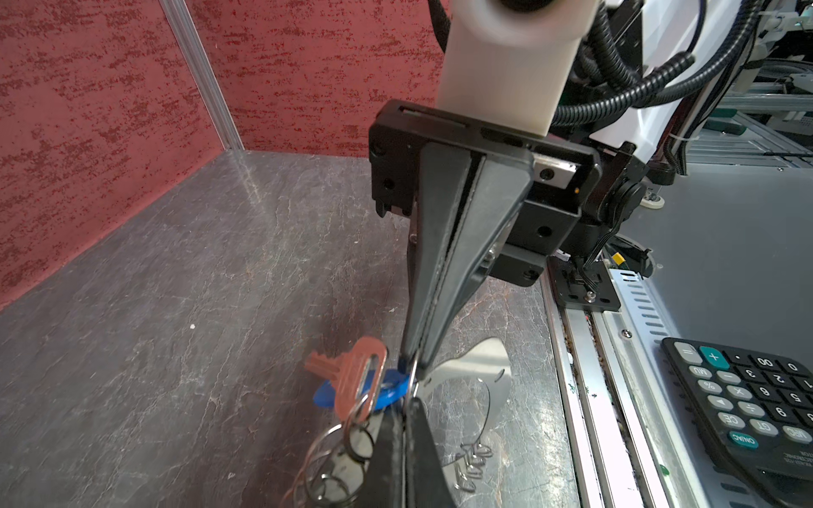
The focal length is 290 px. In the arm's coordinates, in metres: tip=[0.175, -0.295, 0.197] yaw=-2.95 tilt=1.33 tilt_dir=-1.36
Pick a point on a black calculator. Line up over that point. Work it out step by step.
Black calculator: at (735, 424)
Going straight down, the gripper lands: below the picture
Offset right in the picture ≈ 0.258 m
Offset up in the picture ≈ 0.050 m
Picture right, in the arm's axes = (cos(yaw), sin(yaw)) = (cos(-2.95), sin(-2.95)) = (-0.982, -0.190)
Picture up, in the arm's axes = (-sin(yaw), cos(yaw)) = (0.190, -0.982)
Move = offset right · picture right + offset up · picture up = 0.258 · (-0.982, -0.190) + 0.050 · (0.190, -0.982) = (-0.244, -0.098) m
Goal = tip + move = (0.175, -0.295) + (-0.244, -0.098) = (-0.069, -0.393) m
Distance to move = √((-0.244)² + (-0.098)²) = 0.263 m
Lined up already (within 0.02 m)? 0.263 ≥ 0.02, so no
